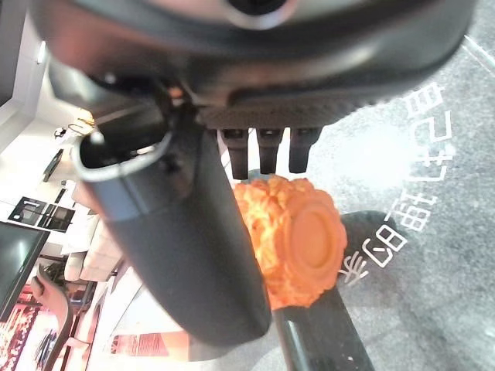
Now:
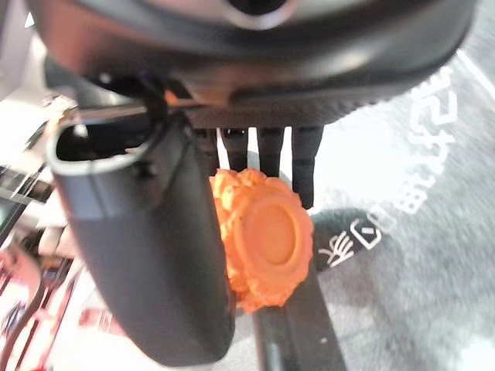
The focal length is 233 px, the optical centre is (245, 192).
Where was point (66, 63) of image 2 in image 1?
on the gripper
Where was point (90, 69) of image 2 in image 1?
on the gripper
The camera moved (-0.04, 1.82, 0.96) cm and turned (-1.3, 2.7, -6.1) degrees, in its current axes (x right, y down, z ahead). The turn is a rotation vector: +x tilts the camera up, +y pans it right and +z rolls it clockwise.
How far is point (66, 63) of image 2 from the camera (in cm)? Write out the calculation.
In image 1: it moves with the camera, so can't triangulate
Estimated depth ~ 4.4 cm
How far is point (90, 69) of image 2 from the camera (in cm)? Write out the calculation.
In image 1: it moves with the camera, so can't triangulate
Estimated depth ~ 4.4 cm
